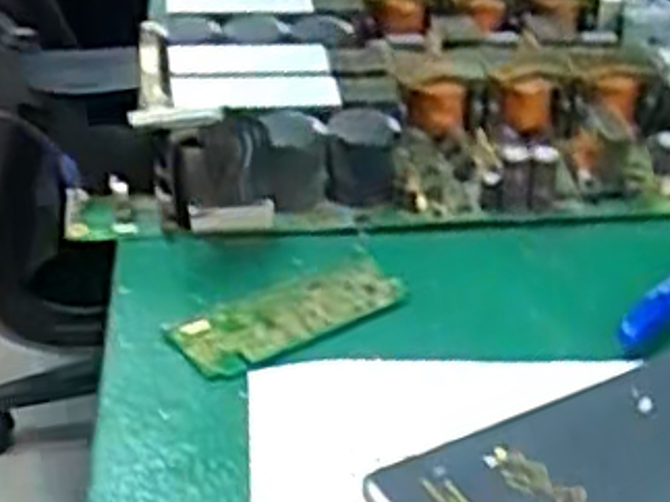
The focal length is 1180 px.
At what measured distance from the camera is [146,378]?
41.1 cm

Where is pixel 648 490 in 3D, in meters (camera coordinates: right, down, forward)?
(0.097, 0.074, 0.360)

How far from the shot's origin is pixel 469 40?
0.570 m

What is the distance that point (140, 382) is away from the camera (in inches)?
16.06

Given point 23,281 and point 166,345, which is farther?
point 23,281

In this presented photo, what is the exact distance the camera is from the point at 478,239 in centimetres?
49.3

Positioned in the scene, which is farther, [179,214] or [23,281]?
[23,281]

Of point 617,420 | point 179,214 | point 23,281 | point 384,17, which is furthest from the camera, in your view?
point 23,281

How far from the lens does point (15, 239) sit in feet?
3.177

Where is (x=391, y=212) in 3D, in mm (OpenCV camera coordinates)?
(24, -16, 497)

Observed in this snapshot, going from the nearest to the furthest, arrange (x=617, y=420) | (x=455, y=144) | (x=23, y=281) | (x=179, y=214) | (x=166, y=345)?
(x=617, y=420)
(x=166, y=345)
(x=179, y=214)
(x=455, y=144)
(x=23, y=281)

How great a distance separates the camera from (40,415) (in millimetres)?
1438

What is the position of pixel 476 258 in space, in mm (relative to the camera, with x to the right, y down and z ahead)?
(57, 3, 479)

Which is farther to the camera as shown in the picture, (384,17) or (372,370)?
(384,17)

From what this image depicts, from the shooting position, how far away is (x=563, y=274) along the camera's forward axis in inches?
18.49

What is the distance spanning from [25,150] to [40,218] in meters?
0.069

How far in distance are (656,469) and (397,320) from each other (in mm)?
115

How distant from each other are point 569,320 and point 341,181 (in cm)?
11.9

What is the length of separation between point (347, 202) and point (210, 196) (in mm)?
62

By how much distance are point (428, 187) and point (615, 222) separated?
8.2 cm

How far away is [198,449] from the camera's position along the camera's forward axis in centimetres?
38.0

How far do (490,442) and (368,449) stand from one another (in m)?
0.039

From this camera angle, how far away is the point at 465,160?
523 millimetres
